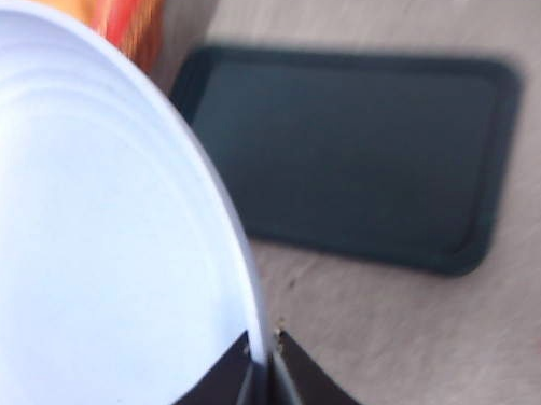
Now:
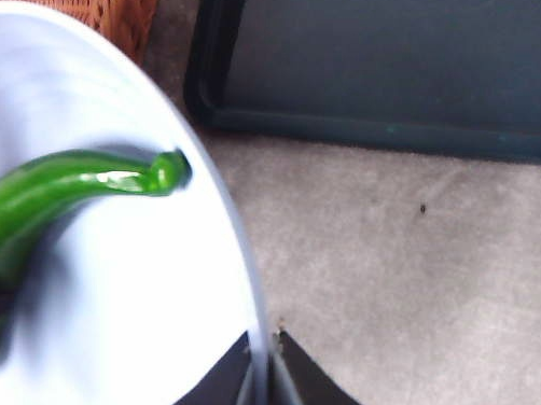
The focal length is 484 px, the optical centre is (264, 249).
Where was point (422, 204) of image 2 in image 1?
[294, 280]
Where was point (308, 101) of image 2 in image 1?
hidden
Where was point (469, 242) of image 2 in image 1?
[321, 307]
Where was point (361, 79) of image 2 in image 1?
[261, 198]
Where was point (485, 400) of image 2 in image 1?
out of view
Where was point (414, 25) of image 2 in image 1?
[296, 171]
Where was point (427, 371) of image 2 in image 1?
hidden
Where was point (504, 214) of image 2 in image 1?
[342, 290]
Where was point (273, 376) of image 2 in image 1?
on the gripper
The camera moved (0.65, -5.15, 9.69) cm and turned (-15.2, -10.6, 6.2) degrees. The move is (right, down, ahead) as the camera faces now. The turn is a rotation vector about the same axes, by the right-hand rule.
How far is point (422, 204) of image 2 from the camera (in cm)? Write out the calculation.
In image 1: (294, 280)
Lens distortion: small
With the camera's turn undone = (294, 280) rotated by (15.2, 10.6, -6.2) degrees = (384, 140)
Parallax in y = 140 − 204 = -64 px
Pixels from centre = 140 − 249 = -109 px
Depth = (focal length × move down − pixels from centre × move ahead) ÷ parallax = (484 × (-5.15) − (-109) × 9.69) ÷ (-64) = (-2492.6 − (-1056.21)) ÷ (-64) = -1436.39 ÷ (-64) = 22.4 cm
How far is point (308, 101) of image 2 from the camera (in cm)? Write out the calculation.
In image 1: hidden, so can't triangulate
Depth by eye ≈ 25.8 cm
